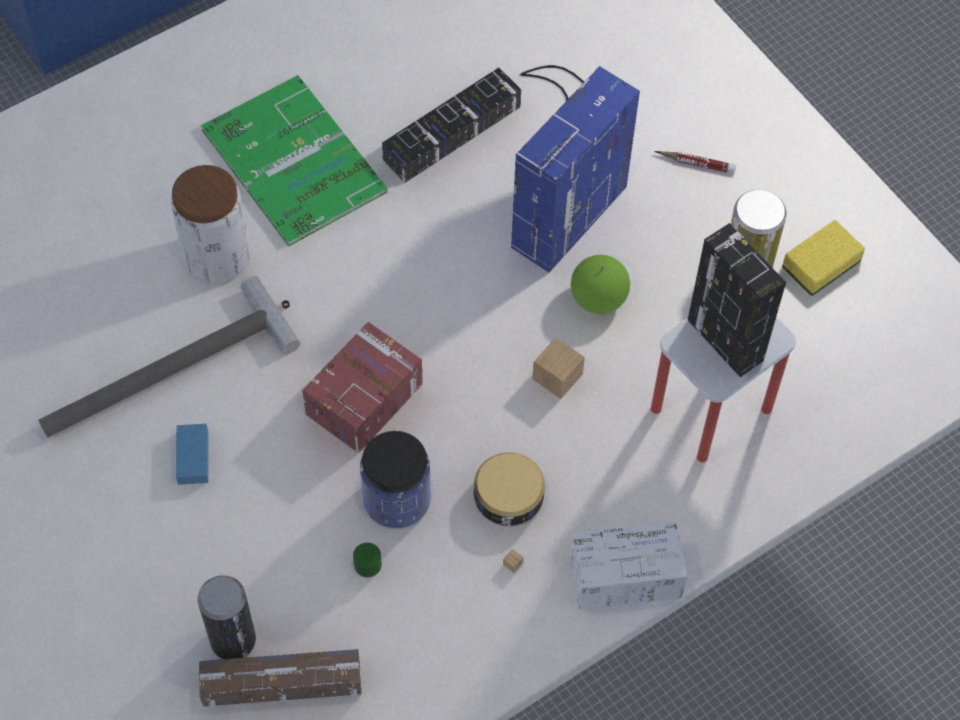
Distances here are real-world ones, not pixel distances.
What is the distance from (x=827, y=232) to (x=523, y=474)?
0.53m

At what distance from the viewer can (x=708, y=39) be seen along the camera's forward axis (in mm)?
2662

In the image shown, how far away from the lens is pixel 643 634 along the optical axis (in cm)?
302.2

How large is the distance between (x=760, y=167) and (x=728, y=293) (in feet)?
1.61

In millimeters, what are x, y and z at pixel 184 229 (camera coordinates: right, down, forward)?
(-363, -161, 2355)

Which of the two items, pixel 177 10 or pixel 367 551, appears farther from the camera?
pixel 177 10

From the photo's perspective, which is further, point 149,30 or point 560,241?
point 149,30

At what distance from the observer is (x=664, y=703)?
296.7cm

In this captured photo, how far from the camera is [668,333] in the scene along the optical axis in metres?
2.23

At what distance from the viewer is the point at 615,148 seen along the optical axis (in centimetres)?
240.5

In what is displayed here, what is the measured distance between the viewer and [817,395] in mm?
2387

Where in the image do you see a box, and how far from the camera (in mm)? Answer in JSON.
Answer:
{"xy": [363, 387], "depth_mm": 2311}

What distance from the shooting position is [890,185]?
345.2 centimetres

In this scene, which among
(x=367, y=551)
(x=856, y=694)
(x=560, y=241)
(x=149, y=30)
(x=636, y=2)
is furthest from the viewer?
(x=149, y=30)

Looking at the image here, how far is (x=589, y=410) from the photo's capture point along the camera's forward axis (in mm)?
2373

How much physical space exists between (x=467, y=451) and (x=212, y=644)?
0.39 m

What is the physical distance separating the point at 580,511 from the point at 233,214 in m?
0.56

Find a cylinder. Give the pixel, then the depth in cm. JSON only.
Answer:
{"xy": [367, 559], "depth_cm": 224.1}

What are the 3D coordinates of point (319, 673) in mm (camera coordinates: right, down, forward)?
(-181, 354, 2161)
